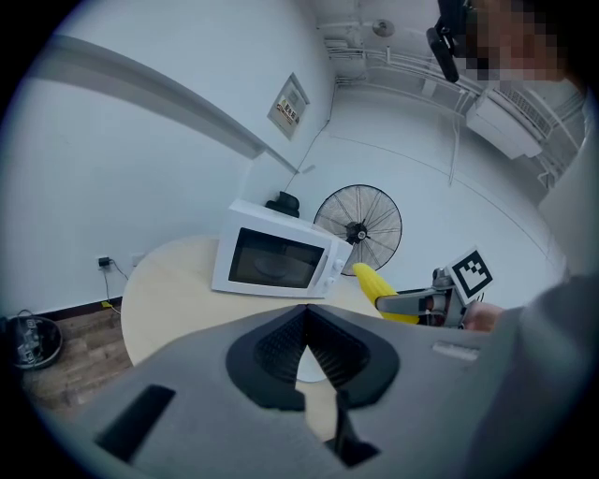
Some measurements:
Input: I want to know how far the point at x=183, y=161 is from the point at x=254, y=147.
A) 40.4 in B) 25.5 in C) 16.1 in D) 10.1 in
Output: B) 25.5 in
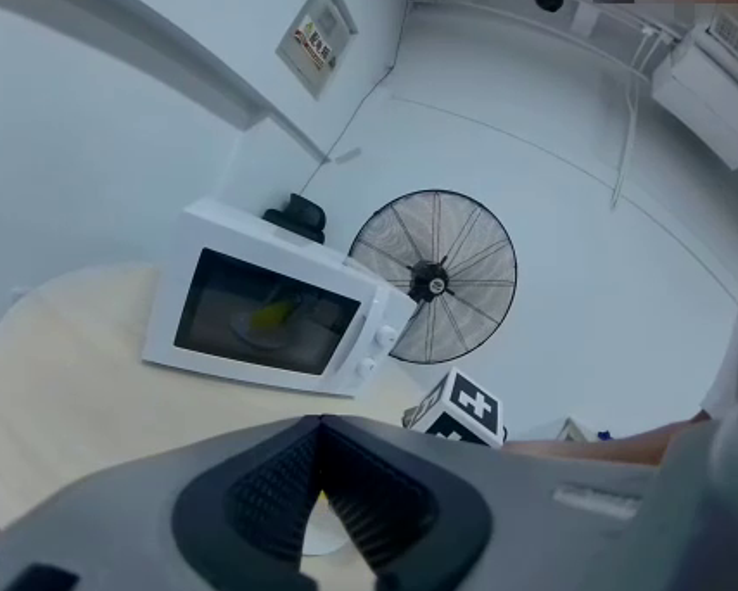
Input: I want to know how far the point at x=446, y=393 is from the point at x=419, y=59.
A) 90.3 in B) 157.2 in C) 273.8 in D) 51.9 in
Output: A) 90.3 in
